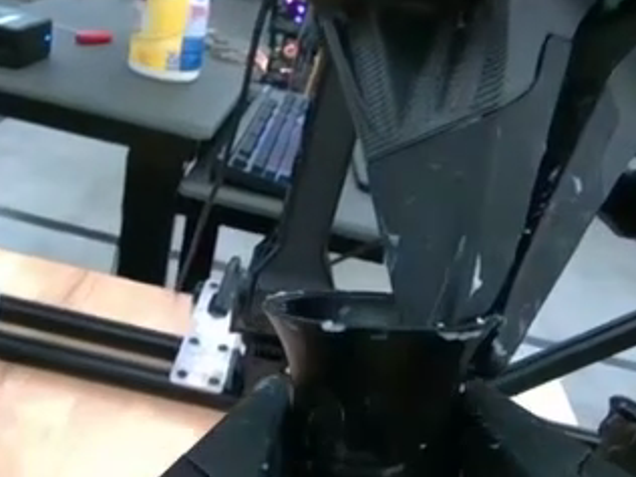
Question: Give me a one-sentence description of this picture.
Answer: A close-up of black gripper parts around a black flared cup-like piece over a light wooden surface, with a dark table and a keyboard in the background.

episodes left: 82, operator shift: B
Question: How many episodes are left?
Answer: 82 episodes

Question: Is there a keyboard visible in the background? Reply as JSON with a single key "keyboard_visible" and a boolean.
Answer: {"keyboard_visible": true}

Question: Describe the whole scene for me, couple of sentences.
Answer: Black, scuffed gripper parts and a flared black cup-like piece fill the center and right of the view, above a light wooden surface with black rails and a silver metal plate. Behind them is a dark table with a yellow, white and blue container and a small red item on it. A keyboard sits on a lower dark surface next to it, and the floor is pale.

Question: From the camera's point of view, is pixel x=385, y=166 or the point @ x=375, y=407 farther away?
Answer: pixel x=385, y=166

